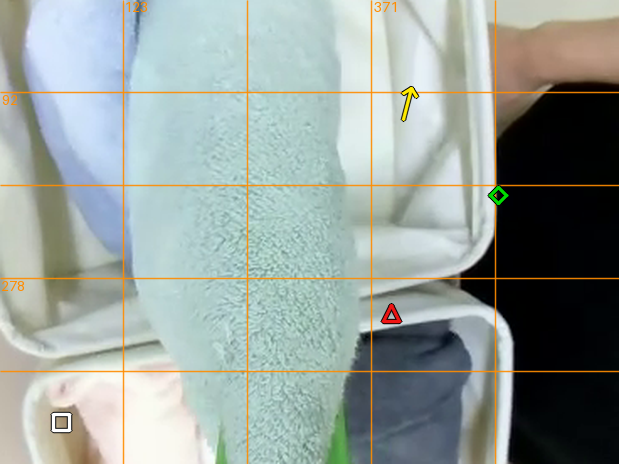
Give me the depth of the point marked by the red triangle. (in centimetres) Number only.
32.8
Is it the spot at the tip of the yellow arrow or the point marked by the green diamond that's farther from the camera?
point marked by the green diamond
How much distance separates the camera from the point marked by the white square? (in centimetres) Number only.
34.0
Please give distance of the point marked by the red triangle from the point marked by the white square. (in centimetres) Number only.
20.8
